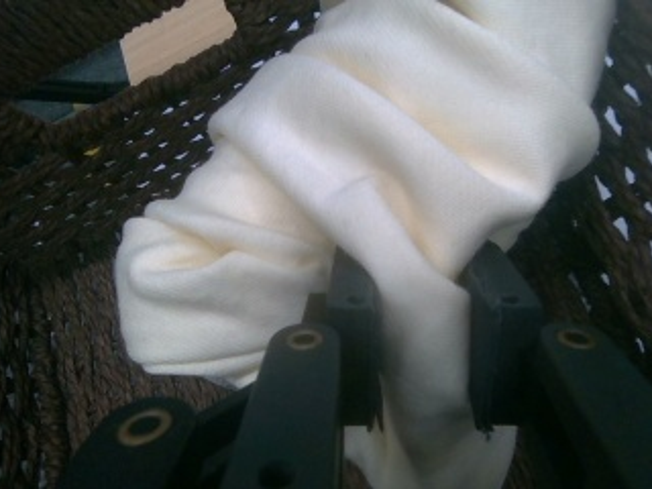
Tell me how far into the scene the cream cloth near (x=363, y=192) sits, measured from the camera. Measure in centimeters. Format: JSON
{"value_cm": 8.7}
distance from camera to point (x=473, y=351) (centimeters)? Format: JSON
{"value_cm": 8.2}
Is point (x=137, y=347) nearer than 4 centimetres to the camera or not? Format: JSON
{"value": false}
camera to point (x=530, y=294) distance pls
Measure in centimeters. Format: JSON
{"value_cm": 7.4}
